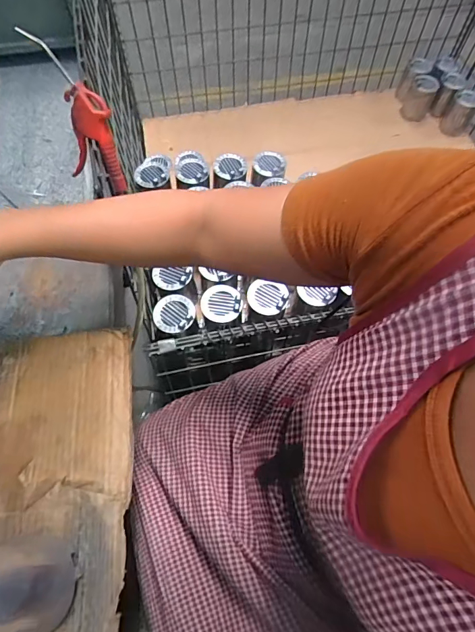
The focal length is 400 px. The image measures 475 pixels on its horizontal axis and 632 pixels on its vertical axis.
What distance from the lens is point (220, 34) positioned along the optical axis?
1.235 meters

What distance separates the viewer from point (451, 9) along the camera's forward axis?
121.2 cm

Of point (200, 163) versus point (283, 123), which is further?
point (283, 123)

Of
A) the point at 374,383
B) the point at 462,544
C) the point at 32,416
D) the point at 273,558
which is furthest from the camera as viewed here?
the point at 273,558

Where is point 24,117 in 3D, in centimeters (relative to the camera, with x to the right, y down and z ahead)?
(-41.7, -38.9, 79.2)

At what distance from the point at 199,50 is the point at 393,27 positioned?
23.35 inches

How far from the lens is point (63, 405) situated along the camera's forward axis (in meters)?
0.470

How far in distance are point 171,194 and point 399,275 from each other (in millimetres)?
237

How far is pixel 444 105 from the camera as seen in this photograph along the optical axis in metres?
1.289

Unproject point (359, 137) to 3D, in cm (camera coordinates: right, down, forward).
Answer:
(41.8, -61.4, 138.7)

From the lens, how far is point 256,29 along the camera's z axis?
1.238 meters

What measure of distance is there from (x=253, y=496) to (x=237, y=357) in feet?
1.336

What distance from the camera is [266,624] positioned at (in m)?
0.492

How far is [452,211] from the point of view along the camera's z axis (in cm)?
23.6

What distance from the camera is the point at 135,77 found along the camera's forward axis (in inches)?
49.98

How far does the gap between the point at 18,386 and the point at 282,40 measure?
1.327 metres

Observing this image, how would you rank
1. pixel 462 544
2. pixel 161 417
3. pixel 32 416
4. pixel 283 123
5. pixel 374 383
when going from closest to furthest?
1. pixel 462 544
2. pixel 374 383
3. pixel 32 416
4. pixel 161 417
5. pixel 283 123

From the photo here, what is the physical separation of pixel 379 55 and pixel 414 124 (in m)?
0.244

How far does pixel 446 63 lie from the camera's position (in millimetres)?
1293

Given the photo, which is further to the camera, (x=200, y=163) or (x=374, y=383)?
(x=200, y=163)

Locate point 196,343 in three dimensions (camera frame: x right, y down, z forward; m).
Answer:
(-0.086, 0.059, 0.848)

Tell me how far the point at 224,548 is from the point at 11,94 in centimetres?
92.5
